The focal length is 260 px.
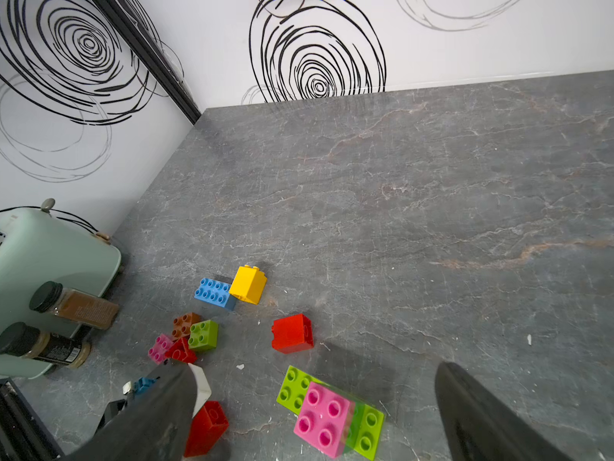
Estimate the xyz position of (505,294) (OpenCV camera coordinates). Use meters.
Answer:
(0.212, 0.064, 0.267)

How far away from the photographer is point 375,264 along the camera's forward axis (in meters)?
0.338

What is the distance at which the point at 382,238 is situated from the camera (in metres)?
0.353

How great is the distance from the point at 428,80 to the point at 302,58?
0.845 feet

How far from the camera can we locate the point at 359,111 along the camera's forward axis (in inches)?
19.98

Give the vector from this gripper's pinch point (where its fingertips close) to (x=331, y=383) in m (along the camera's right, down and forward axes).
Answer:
(0.024, 0.109, 0.193)

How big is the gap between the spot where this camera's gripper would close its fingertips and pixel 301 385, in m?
0.168

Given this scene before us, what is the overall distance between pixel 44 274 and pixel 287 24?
1.910 feet

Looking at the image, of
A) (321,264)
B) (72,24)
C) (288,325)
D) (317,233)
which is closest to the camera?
(288,325)

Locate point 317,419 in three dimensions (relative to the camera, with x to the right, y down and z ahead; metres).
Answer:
(0.008, 0.119, 0.175)

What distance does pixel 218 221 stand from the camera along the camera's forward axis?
1.629 feet

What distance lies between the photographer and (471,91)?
1.394ft

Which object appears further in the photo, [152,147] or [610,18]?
[152,147]

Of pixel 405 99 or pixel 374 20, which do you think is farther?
pixel 405 99

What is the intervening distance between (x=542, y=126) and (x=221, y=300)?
1.658 feet

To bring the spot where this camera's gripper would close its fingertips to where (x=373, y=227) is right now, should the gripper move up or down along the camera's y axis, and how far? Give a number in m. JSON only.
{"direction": "up", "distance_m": 0.055}

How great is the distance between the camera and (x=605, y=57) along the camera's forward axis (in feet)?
1.127

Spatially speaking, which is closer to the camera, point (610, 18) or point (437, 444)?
point (437, 444)

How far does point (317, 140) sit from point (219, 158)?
0.806ft

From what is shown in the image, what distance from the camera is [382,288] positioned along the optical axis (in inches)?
12.57

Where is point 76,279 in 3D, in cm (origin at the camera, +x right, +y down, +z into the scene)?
(-38.8, 7.8, 44.8)

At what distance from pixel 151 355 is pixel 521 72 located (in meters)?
0.689

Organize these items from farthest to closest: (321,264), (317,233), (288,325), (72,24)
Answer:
(72,24)
(317,233)
(321,264)
(288,325)

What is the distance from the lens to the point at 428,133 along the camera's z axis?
414 mm

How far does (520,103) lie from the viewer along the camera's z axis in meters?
0.377

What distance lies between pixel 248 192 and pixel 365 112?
27.0 centimetres

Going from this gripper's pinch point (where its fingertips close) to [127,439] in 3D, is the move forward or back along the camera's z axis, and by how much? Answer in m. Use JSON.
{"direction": "back", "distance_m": 0.030}
